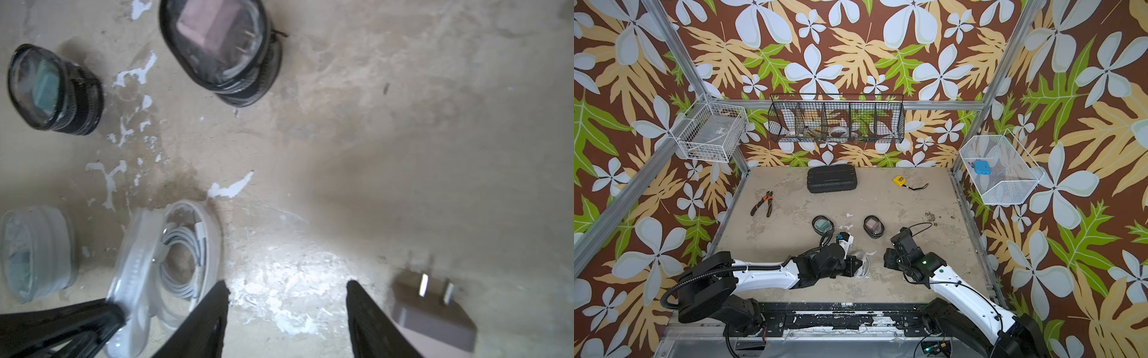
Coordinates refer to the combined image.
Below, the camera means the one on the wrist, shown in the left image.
Where is the loose pink plug at column 435, row 316 left-right relative to the gripper fingers, and how far in millimetres? A rough figure will do. Answer: right by 84 millimetres
